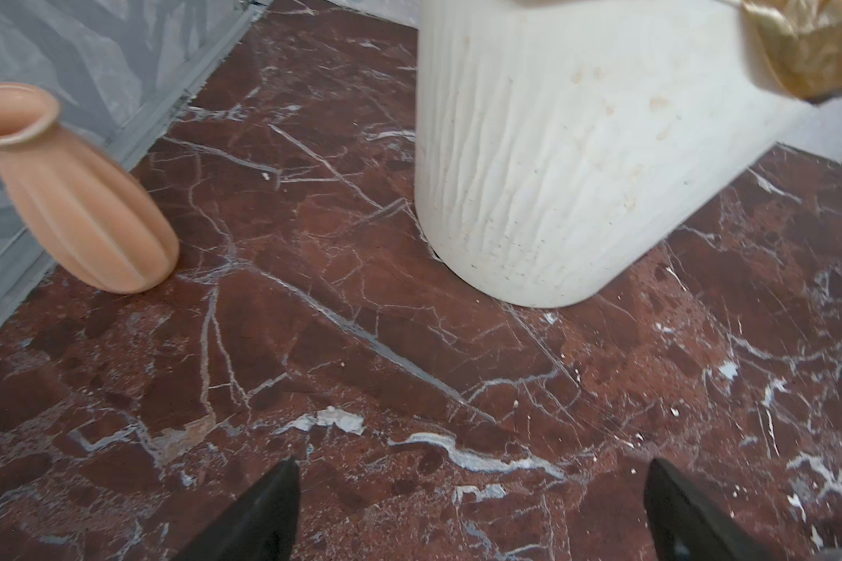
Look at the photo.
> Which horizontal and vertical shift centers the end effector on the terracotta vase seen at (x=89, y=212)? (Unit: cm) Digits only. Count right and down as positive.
[-20.7, -1.9]
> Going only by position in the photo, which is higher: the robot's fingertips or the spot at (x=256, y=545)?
The robot's fingertips.
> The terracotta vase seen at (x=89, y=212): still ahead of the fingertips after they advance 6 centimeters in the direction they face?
Yes.
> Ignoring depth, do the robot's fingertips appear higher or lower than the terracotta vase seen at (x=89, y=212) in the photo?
Lower.
